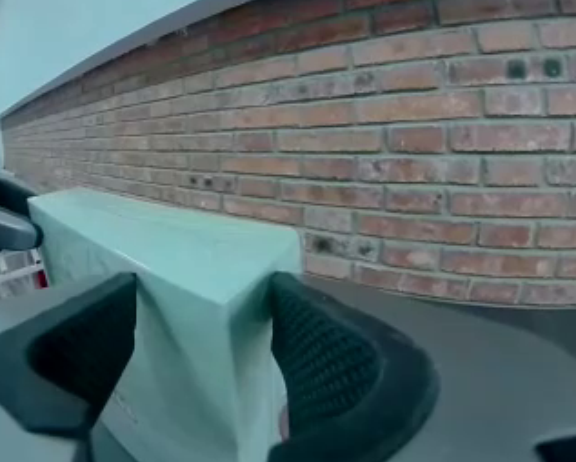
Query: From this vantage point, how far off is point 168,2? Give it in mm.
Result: It's roughly 456 mm from the lens.
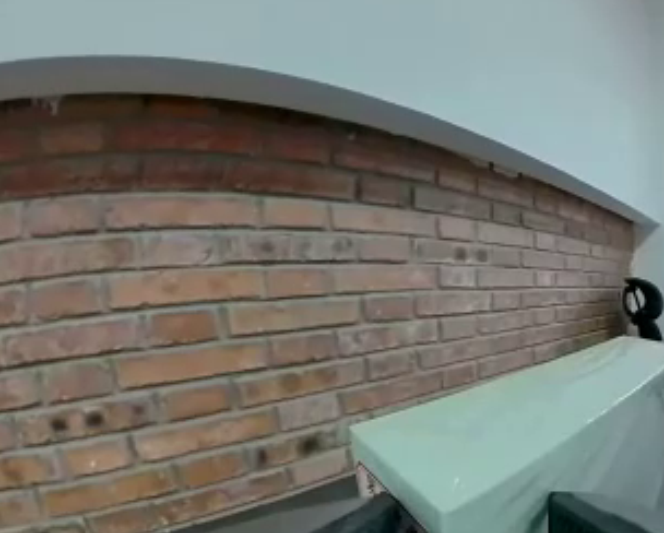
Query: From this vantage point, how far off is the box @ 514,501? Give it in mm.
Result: It's roughly 68 mm from the lens.
